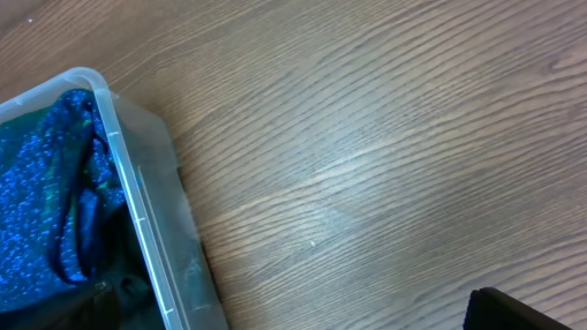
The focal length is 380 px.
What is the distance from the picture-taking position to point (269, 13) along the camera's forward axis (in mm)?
449

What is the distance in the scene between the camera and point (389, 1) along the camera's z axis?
41.9cm

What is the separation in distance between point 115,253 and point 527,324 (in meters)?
0.356

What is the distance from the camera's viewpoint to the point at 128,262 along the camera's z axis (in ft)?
1.157

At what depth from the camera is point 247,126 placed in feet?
1.464

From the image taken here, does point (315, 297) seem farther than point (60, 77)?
Yes

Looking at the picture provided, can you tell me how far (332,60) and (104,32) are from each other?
30.9 cm

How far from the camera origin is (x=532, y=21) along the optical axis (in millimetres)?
386

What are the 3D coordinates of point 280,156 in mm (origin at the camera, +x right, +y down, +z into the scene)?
(-14, -10, 436)

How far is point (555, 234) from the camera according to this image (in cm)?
37.0

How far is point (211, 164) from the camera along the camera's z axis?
1.487ft

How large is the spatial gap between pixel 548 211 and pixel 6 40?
0.721 m

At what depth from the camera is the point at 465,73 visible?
39.7 centimetres

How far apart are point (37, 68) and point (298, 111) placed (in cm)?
37.7

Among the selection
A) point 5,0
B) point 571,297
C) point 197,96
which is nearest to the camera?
point 571,297

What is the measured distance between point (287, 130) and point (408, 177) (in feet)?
0.474

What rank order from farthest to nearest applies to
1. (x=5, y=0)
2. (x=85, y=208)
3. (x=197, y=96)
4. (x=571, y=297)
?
1. (x=5, y=0)
2. (x=197, y=96)
3. (x=571, y=297)
4. (x=85, y=208)

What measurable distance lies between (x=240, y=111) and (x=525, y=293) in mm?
363

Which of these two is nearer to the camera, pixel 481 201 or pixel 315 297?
pixel 481 201

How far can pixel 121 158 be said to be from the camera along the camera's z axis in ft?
1.074

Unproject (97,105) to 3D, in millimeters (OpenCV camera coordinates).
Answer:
(-177, -54, 336)

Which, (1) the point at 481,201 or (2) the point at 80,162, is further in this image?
(1) the point at 481,201

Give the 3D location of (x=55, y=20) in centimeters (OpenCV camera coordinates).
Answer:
(-32.8, -20.0, 51.4)
